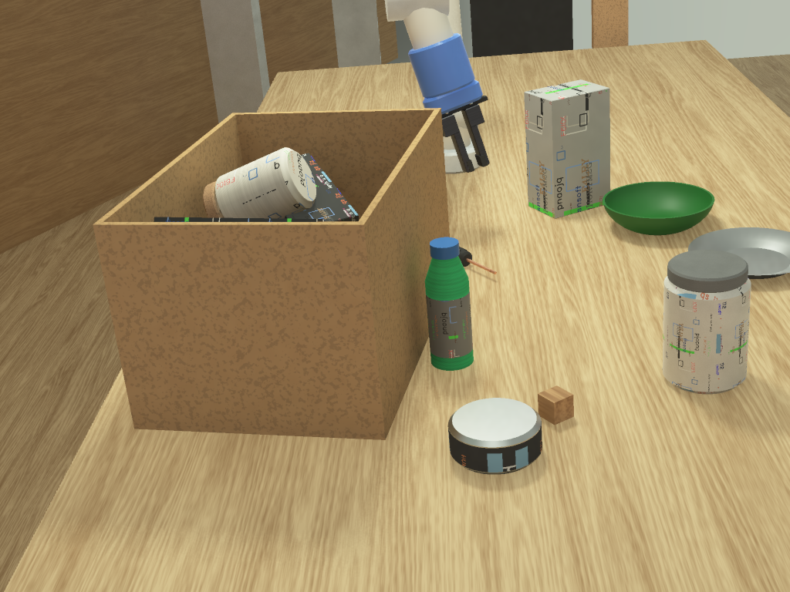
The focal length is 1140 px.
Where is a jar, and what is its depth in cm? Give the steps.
Position in the image: (706, 321)
Endpoints: (705, 393), (707, 250)
Apparent size = √((707 - 705)² + (393 - 250)²) = 143 px
Real size ≈ 14.0 cm
Depth = focal length · real size / apparent size = 1140 · 14.0 / 143 = 111.6 cm
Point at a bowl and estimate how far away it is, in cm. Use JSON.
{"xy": [658, 206], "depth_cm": 156.8}
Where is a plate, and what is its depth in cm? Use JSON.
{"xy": [752, 247], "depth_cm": 142.6}
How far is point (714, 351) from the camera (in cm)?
108.8
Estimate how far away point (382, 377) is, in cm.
107.0
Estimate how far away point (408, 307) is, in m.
1.177
